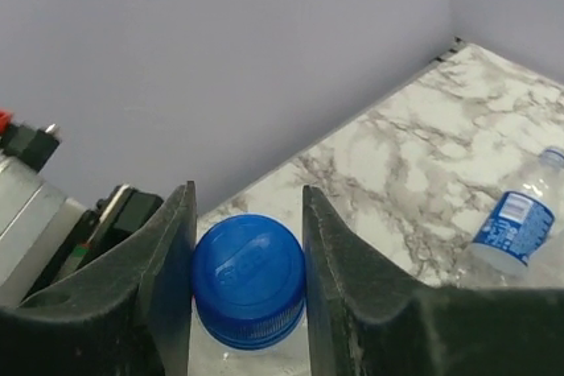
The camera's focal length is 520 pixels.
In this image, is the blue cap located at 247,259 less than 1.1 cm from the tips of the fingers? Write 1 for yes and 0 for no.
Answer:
0
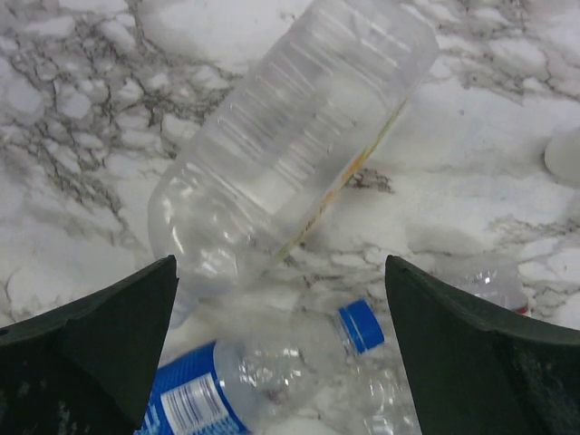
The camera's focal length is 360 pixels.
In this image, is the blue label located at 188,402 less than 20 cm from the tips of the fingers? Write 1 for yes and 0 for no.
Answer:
1
